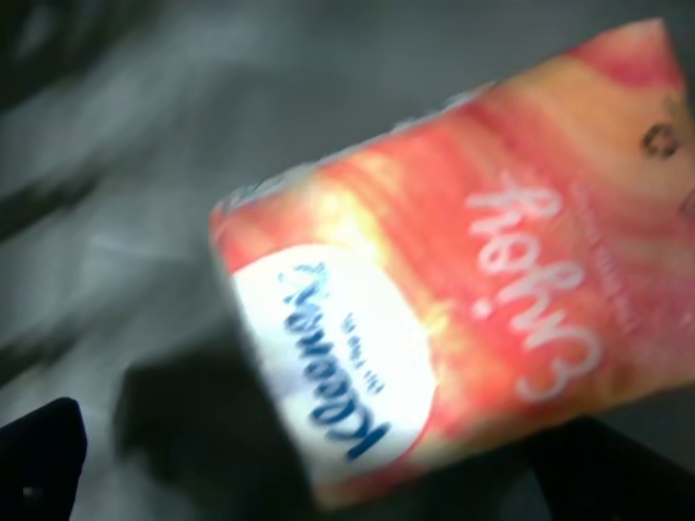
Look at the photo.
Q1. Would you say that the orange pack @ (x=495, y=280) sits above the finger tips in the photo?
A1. Yes.

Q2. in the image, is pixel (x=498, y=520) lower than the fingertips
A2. Yes.

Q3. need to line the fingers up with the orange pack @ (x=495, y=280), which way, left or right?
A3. I'd say right.

